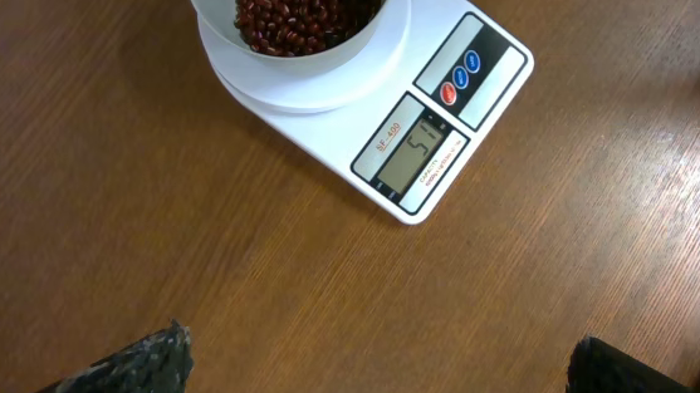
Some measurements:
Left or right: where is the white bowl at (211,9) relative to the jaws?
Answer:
Left.
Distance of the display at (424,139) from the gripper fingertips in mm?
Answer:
206 mm.
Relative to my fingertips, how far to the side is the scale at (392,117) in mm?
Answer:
Right 4 mm.
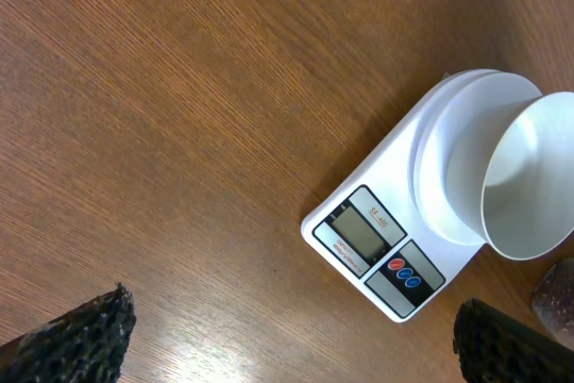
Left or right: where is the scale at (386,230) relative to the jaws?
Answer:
Right.
